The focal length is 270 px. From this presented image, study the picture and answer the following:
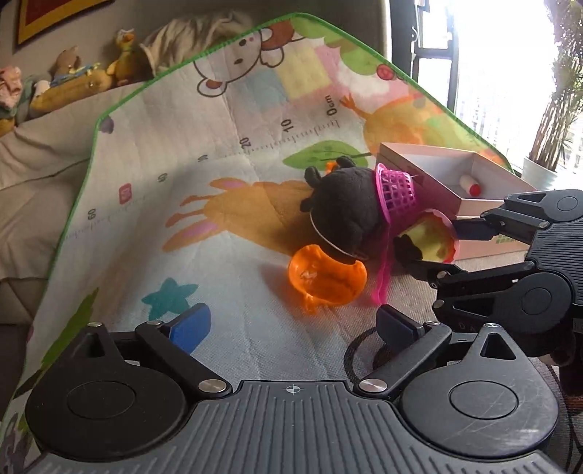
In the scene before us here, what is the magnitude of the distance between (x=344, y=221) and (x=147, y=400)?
20.8 centimetres

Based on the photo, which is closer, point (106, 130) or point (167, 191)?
point (167, 191)

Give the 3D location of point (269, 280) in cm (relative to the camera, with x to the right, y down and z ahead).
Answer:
(-1.8, 3.3, 21.7)

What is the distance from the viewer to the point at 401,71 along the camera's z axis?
0.49 metres

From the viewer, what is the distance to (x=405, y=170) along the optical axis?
0.30m

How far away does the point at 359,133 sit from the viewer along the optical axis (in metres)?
0.54

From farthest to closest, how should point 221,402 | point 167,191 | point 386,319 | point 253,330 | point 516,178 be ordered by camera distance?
1. point 167,191
2. point 516,178
3. point 253,330
4. point 386,319
5. point 221,402

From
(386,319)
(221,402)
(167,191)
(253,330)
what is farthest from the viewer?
(167,191)

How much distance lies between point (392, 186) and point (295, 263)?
0.12 meters

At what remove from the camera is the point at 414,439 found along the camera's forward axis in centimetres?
4.1

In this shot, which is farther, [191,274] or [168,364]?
[191,274]

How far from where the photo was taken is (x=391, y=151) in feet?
1.10

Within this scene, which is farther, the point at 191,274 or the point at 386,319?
the point at 191,274

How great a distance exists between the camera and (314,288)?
198 millimetres

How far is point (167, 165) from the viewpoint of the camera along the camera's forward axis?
1.867ft

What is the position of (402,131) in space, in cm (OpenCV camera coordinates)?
(23.8, -23.7, 52.3)

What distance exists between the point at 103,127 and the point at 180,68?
0.25 m

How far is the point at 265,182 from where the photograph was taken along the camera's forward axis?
0.39 meters

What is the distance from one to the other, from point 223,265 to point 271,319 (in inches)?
2.67

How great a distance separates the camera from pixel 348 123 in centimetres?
53.8

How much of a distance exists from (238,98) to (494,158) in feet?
1.99

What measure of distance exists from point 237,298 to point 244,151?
1.421 ft

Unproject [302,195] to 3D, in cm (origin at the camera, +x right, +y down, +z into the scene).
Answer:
(1.4, -5.9, 36.0)
